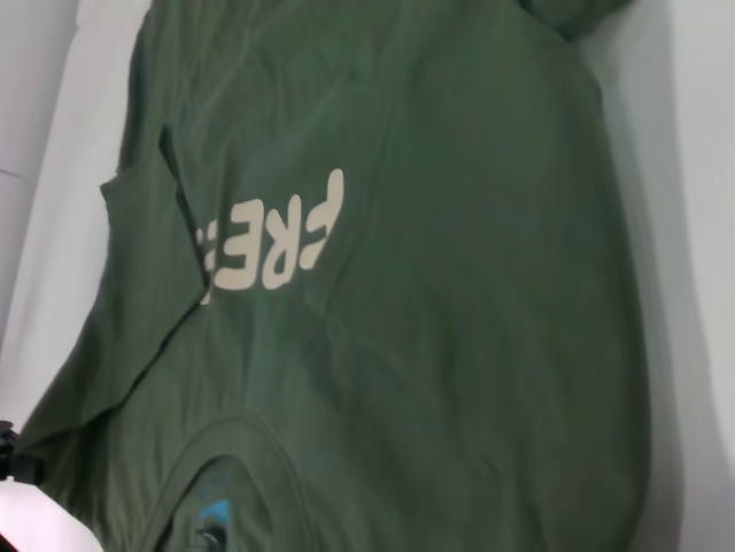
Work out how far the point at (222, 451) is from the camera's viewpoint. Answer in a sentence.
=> The point at (222, 451) has a depth from the camera of 37.6 cm.
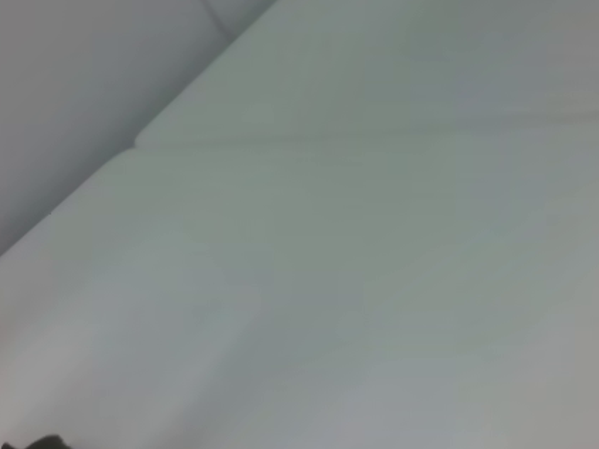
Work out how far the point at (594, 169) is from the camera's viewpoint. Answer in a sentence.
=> The point at (594, 169) has a depth from the camera of 43.0 cm.
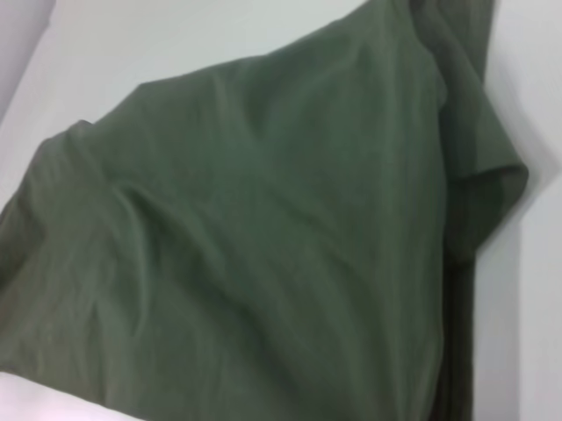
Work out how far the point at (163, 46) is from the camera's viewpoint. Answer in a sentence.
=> The point at (163, 46) has a depth from the camera of 50.8 cm.
